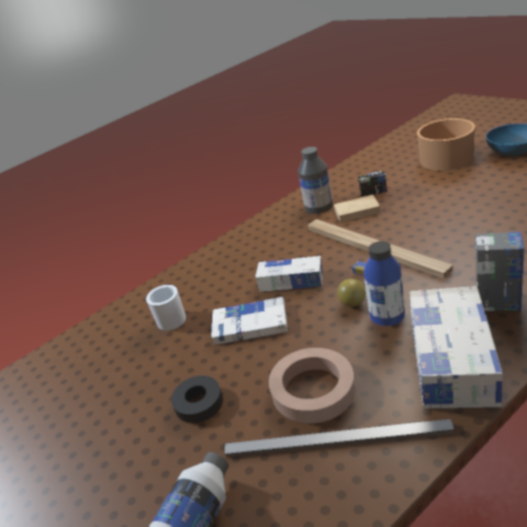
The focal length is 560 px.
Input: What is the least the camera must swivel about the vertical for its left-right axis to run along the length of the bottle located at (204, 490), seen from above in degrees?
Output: 66
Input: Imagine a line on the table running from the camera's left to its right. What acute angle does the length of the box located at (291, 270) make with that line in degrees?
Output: 8
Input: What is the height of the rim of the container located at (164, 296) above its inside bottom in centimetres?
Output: 5.2
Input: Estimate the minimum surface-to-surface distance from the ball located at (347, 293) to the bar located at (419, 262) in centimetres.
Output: 10.4
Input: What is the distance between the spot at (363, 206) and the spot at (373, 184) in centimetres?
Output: 7.8
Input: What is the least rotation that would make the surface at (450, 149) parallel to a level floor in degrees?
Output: 88
